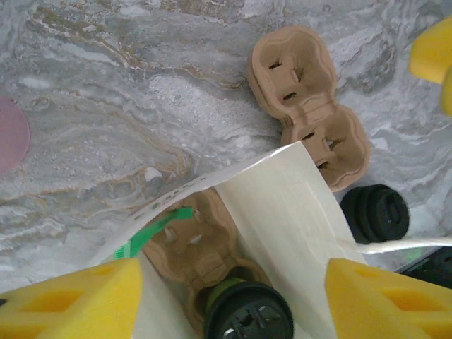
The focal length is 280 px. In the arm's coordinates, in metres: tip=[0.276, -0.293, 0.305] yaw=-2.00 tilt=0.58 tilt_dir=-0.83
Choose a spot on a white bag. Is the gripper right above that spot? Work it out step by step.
White bag: at (282, 205)
Spot straight below the gripper: (181, 215)
Offset right in the image ≈ 0.055 m
Offset up in the image ≈ 0.019 m
Image right, in the arm's axes = (cos(yaw), sin(yaw)) = (cos(-2.00), sin(-2.00)) = (-0.416, -0.909)
Image up, in the arm's axes = (-sin(yaw), cos(yaw)) = (0.909, -0.416)
Move = offset right × image right + offset up × image up = 0.055 × (-0.416, -0.909) + 0.019 × (0.909, -0.416) = (-0.006, -0.058) m
Target = tip + move = (0.276, -0.293) + (-0.006, -0.058) = (0.270, -0.351) m
Length of the move = √((-0.006)² + (-0.058)²) = 0.058 m
Lined up (within 0.02 m)? 0.058 ≥ 0.02, so no
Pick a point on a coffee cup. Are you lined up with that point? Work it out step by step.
Coffee cup: at (248, 314)
Spot straight below the gripper: (181, 215)
Offset right in the image ≈ 0.055 m
Offset up in the image ≈ -0.084 m
Image right, in the arm's axes = (cos(yaw), sin(yaw)) = (cos(-2.00), sin(-2.00)) = (-0.416, -0.909)
Image up, in the arm's axes = (-sin(yaw), cos(yaw)) = (0.909, -0.416)
Move = offset right × image right + offset up × image up = 0.055 × (-0.416, -0.909) + (-0.084) × (0.909, -0.416) = (-0.099, -0.015) m
Target = tip + move = (0.276, -0.293) + (-0.099, -0.015) = (0.177, -0.308) m
Length of the move = √((-0.099)² + (-0.015)²) = 0.100 m
Lined up (within 0.02 m)? 0.100 ≥ 0.02, so no
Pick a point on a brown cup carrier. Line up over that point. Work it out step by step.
Brown cup carrier: at (201, 240)
Spot straight below the gripper: (181, 215)
Offset right in the image ≈ 0.026 m
Offset up in the image ≈ -0.033 m
Image right, in the arm's axes = (cos(yaw), sin(yaw)) = (cos(-2.00), sin(-2.00)) = (-0.416, -0.909)
Image up, in the arm's axes = (-sin(yaw), cos(yaw)) = (0.909, -0.416)
Move = offset right × image right + offset up × image up = 0.026 × (-0.416, -0.909) + (-0.033) × (0.909, -0.416) = (-0.041, -0.010) m
Target = tip + move = (0.276, -0.293) + (-0.041, -0.010) = (0.235, -0.303) m
Length of the move = √((-0.041)² + (-0.010)²) = 0.042 m
Already lined up (within 0.02 m)? 0.042 ≥ 0.02, so no
